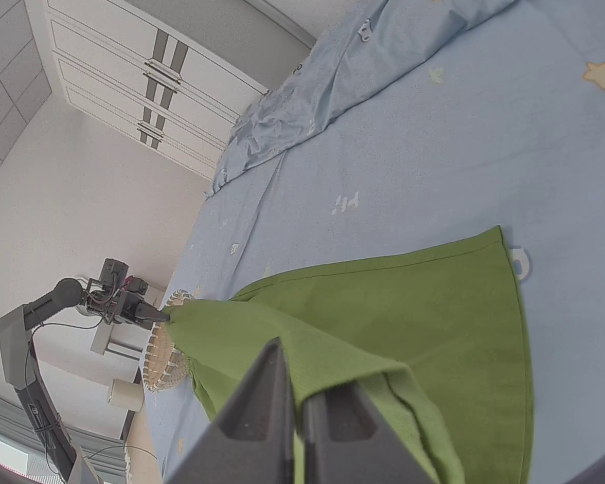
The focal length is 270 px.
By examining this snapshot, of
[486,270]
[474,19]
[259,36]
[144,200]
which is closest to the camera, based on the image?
[486,270]

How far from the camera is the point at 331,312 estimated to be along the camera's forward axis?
0.315 meters

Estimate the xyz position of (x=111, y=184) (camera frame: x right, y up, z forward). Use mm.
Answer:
(-2124, 581, 2502)

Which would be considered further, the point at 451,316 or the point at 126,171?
the point at 126,171

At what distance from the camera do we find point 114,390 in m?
2.503

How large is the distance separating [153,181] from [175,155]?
66.3 centimetres

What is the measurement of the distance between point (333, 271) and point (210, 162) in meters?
2.154

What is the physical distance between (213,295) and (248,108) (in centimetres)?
105.5

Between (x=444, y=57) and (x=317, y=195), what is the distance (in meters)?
0.305

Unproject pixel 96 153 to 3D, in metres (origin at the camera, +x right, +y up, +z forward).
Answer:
(-2.300, 0.916, 2.374)

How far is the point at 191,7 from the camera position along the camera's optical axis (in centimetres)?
97.3

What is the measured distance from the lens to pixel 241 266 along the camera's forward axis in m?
0.603

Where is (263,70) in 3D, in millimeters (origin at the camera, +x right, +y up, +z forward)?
(-201, 882, 1199)

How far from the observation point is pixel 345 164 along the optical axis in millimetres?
427

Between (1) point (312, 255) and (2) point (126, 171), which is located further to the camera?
(2) point (126, 171)

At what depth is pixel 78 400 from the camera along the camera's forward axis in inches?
103.15

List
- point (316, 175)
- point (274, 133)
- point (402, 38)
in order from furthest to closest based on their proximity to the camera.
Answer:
point (274, 133) → point (316, 175) → point (402, 38)

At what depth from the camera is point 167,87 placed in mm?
1350

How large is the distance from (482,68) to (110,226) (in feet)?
10.954

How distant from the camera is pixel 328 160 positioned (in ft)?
1.570

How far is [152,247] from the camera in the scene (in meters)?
2.845

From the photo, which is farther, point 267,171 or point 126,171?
point 126,171

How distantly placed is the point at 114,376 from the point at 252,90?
3.745 metres
